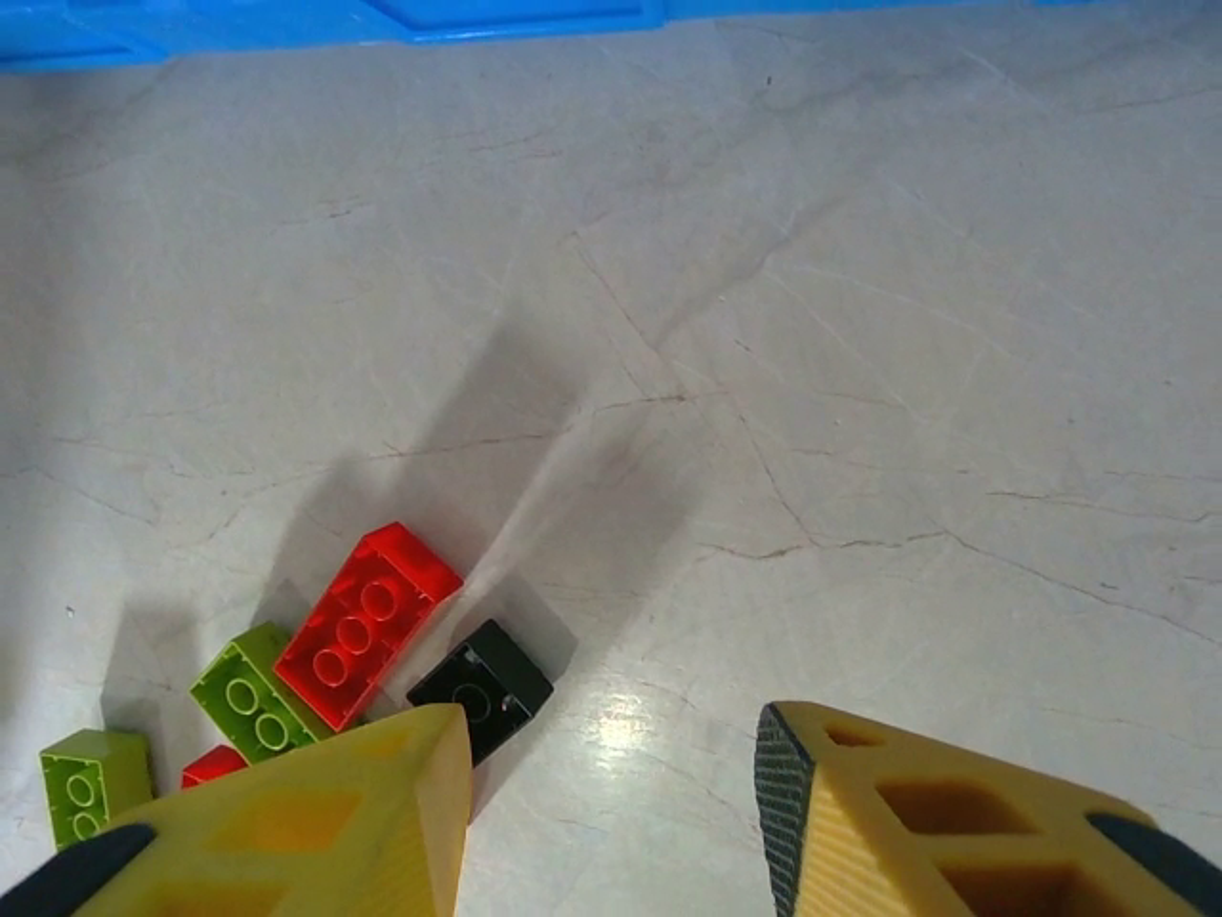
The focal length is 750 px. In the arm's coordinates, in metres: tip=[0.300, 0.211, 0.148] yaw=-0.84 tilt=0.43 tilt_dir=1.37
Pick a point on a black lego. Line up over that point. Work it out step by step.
Black lego: at (482, 688)
Where the gripper would land: (731, 525)
Gap right in the image ≈ -0.074 m
Gap up in the image ≈ -0.051 m
Image right, in the arm's axes = (cos(yaw), sin(yaw)) = (cos(-0.84), sin(-0.84)) = (0.667, -0.745)
Image up, in the arm's axes = (-sin(yaw), cos(yaw)) = (0.745, 0.667)
Move = gap right · image right + gap up · image up = -0.074 · (0.667, -0.745) + (-0.051) · (0.745, 0.667) = (-0.087, 0.021) m
Target = tip + move = (0.300, 0.211) + (-0.087, 0.021) = (0.213, 0.232) m
Distance to move = √((-0.087)² + 0.021²) = 0.089 m
Lined up to begin with (within 0.02 m)? 0.089 ≥ 0.02, so no
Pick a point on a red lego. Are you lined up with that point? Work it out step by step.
Red lego: at (367, 621)
Where the gripper would land: (731, 525)
Gap right in the image ≈ -0.113 m
Gap up in the image ≈ -0.033 m
Image right, in the arm's axes = (cos(yaw), sin(yaw)) = (cos(-0.84), sin(-0.84)) = (0.667, -0.745)
Image up, in the arm's axes = (-sin(yaw), cos(yaw)) = (0.745, 0.667)
Move = gap right · image right + gap up · image up = -0.113 · (0.667, -0.745) + (-0.033) · (0.745, 0.667) = (-0.100, 0.062) m
Target = tip + move = (0.300, 0.211) + (-0.100, 0.062) = (0.200, 0.273) m
Distance to move = √((-0.100)² + 0.062²) = 0.118 m
Lined up (within 0.02 m)? 0.118 ≥ 0.02, so no
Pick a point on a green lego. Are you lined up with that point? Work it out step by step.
Green lego: at (258, 688)
Where the gripper would land: (731, 525)
Gap right in the image ≈ -0.160 m
Gap up in the image ≈ -0.061 m
Image right, in the arm's axes = (cos(yaw), sin(yaw)) = (cos(-0.84), sin(-0.84)) = (0.667, -0.745)
Image up, in the arm's axes = (-sin(yaw), cos(yaw)) = (0.745, 0.667)
Move = gap right · image right + gap up · image up = -0.160 · (0.667, -0.745) + (-0.061) · (0.745, 0.667) = (-0.152, 0.079) m
Target = tip + move = (0.300, 0.211) + (-0.152, 0.079) = (0.148, 0.290) m
Distance to move = √((-0.152)² + 0.079²) = 0.171 m
Lined up (within 0.02 m)? 0.171 ≥ 0.02, so no
